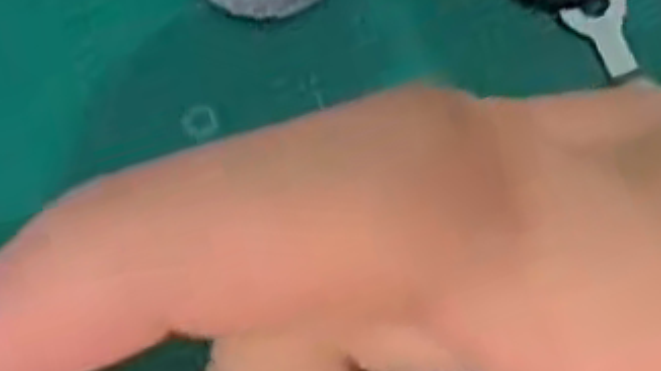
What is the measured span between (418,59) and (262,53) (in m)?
0.03

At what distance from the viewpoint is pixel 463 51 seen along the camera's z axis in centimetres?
25.4

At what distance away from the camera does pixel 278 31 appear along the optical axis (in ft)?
0.83

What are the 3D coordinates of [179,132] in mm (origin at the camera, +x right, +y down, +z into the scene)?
(-31, -11, 247)

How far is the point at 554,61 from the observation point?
9.95 inches

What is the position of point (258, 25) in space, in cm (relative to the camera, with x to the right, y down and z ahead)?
(-1.5, -3.4, 25.1)

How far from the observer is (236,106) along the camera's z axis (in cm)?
24.8

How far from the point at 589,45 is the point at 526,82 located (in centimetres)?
1.5

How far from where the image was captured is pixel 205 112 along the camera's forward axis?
0.25 metres

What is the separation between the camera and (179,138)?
0.810ft

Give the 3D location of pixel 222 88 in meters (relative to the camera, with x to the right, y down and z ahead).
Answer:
(-0.023, -0.020, 0.249)

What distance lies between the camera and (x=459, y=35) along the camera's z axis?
25.5 centimetres

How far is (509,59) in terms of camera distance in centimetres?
25.4

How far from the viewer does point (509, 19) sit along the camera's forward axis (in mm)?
256
